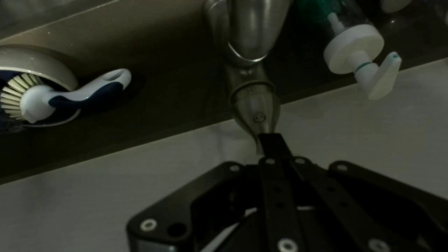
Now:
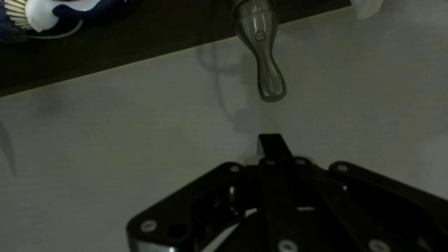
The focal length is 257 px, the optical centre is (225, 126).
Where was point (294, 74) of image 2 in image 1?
[304, 153]
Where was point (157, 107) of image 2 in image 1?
[153, 195]
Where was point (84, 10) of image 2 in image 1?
[80, 100]
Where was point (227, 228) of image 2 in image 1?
on the gripper
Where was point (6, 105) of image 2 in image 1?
out of view
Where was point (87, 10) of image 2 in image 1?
[83, 100]
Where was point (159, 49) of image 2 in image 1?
[157, 132]
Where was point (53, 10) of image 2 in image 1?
[49, 101]
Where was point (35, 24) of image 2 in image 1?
[29, 116]
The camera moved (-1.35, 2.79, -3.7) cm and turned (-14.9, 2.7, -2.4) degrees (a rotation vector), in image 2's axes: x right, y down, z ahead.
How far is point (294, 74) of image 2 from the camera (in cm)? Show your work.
In image 1: (304, 153)
Lens distortion: small
Without the rotation = (304, 153) rotated by (14.9, -2.7, 2.4) degrees = (291, 89)
Disparity in y = 89 - 74 = 15 px
Pixels from centre = 89 - 126 = -37 px
Depth = (focal length * move down - pixels from centre * move ahead) / disparity = (257 * 2.79 - (-37) * (-3.7)) / 15 = (717.03 - 136.9) / 15 = 580.13 / 15 = 38.7 cm
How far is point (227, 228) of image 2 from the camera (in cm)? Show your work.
In image 1: it moves with the camera, so can't triangulate
Depth by eye ≈ 11.9 cm
